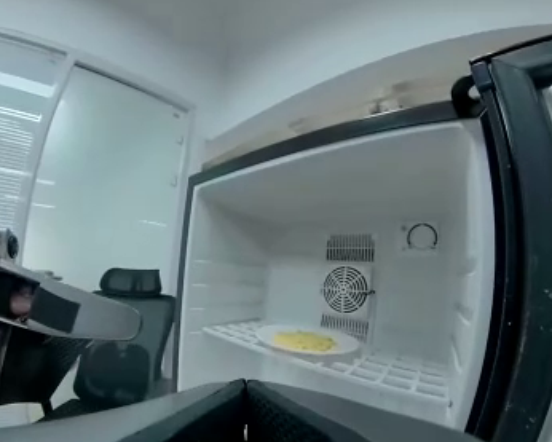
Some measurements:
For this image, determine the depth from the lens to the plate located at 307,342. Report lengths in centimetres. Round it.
30 cm
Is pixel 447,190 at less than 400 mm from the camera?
yes
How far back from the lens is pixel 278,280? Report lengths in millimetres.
497 mm
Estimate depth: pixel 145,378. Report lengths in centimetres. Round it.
88 cm
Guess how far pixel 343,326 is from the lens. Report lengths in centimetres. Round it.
39 cm
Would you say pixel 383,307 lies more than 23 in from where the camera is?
no
